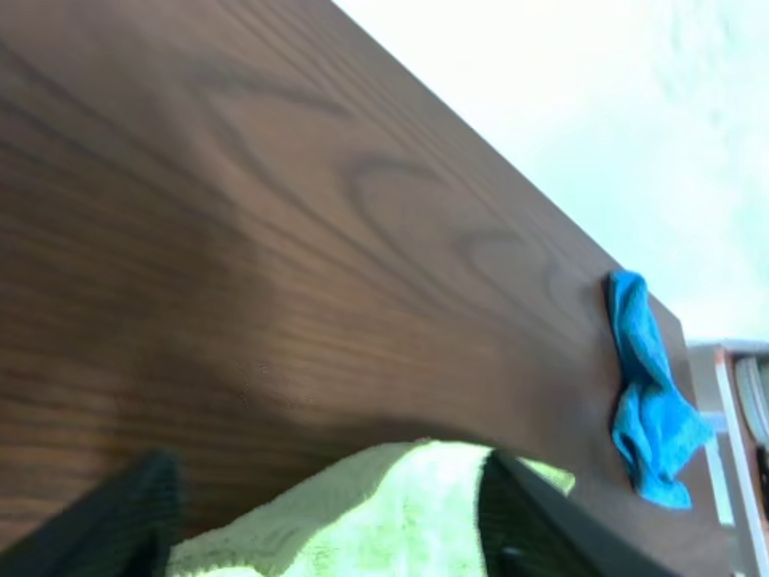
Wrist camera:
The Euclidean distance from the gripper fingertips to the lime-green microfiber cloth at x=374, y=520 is 142 millimetres.
